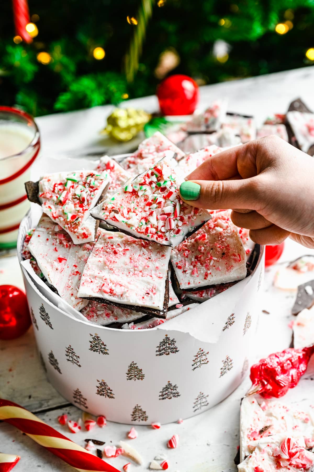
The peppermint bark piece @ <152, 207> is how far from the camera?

About 47.1 cm

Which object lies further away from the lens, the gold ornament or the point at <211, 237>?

The gold ornament

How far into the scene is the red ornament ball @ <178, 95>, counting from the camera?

About 69.7 cm

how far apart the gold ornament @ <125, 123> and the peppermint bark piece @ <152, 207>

About 23.9 cm

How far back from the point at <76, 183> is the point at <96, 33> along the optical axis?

About 20.4 cm

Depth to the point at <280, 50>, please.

About 77.8 cm

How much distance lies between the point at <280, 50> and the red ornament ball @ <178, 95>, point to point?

About 15.4 cm

